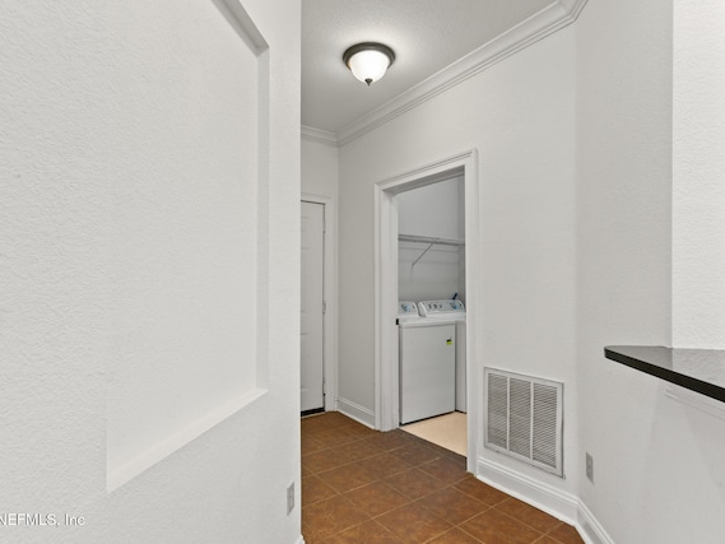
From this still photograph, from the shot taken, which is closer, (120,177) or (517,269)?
(120,177)

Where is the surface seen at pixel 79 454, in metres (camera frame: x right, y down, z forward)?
(-0.48, 0.31, 0.66)

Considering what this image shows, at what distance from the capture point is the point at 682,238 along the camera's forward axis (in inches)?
54.3

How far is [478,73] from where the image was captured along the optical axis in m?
2.65

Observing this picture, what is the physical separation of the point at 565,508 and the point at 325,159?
3365 millimetres

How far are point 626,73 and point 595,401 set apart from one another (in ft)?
4.86

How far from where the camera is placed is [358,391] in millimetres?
3711

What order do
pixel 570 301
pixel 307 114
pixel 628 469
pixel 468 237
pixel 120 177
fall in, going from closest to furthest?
pixel 120 177
pixel 628 469
pixel 570 301
pixel 468 237
pixel 307 114

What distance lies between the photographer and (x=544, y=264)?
2.28m

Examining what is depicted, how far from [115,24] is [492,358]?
2.44 meters

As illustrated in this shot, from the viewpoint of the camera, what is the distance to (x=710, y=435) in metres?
1.19

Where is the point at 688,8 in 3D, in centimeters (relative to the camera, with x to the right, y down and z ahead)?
(109, -88, 135)

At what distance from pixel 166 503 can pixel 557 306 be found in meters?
2.05

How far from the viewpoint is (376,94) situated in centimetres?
321

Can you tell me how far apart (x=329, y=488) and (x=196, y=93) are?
89.5 inches

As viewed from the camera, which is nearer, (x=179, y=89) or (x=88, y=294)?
(x=88, y=294)

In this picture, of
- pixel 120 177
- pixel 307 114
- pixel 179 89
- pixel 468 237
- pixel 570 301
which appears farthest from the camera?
pixel 307 114

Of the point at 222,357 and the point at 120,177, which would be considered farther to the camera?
the point at 222,357

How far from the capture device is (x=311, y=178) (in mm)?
3881

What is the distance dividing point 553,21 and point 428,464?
2851mm

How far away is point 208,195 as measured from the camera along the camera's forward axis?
1.25 m

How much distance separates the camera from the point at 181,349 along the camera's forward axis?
1.10m

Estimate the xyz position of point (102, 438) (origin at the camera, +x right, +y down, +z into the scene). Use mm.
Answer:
(-479, 307, 716)
